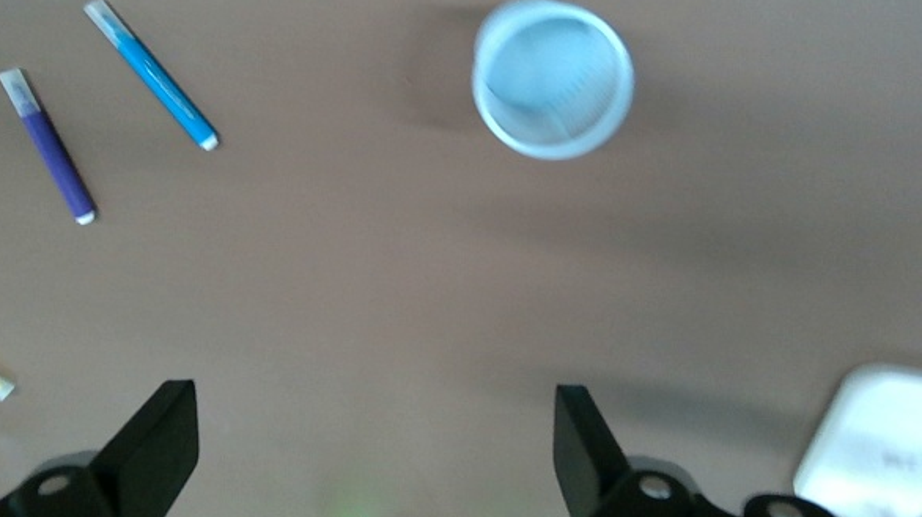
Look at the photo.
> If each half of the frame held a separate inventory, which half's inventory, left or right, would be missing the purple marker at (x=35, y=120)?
right
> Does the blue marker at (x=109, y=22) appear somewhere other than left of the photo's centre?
no
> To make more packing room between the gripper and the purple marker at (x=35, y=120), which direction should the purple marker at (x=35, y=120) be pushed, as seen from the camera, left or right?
left
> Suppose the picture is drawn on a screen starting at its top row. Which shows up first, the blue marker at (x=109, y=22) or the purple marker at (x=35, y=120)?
the blue marker
